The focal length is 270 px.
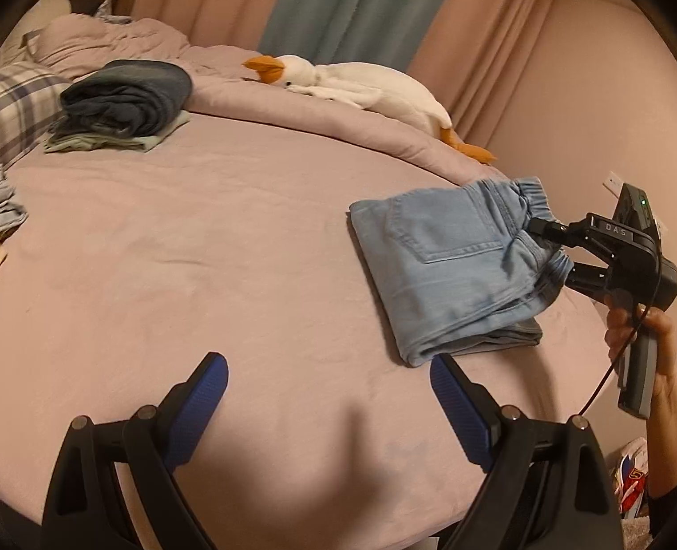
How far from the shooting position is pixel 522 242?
183mm

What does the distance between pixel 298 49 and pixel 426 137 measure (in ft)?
2.54

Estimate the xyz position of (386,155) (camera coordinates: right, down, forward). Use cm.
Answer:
(11.2, -27.7, 58.4)

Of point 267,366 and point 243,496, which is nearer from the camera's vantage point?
point 243,496

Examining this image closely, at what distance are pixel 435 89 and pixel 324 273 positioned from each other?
137.3 centimetres

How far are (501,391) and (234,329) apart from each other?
0.27m

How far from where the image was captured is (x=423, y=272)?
21.7cm

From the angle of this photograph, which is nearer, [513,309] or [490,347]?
[513,309]

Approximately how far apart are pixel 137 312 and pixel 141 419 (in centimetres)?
12.4

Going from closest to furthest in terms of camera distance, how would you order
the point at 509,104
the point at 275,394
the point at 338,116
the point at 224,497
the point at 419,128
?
the point at 224,497
the point at 275,394
the point at 338,116
the point at 419,128
the point at 509,104

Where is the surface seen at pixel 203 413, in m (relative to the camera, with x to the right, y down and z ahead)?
(-0.048, 0.049, 0.080)

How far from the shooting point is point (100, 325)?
5.16 inches

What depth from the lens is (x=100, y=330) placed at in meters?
0.13

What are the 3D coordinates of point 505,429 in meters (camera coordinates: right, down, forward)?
(0.051, 0.046, 0.061)

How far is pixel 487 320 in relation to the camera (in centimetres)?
18.8

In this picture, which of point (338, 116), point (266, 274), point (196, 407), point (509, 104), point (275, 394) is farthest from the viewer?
point (509, 104)

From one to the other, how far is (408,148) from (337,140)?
0.575 feet

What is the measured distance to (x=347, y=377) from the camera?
7.29 inches

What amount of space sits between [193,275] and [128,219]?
10.1 centimetres

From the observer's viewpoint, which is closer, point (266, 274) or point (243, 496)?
point (243, 496)

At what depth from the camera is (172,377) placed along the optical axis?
0.447 feet

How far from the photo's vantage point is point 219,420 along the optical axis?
0.13 meters

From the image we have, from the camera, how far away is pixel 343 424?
0.16m
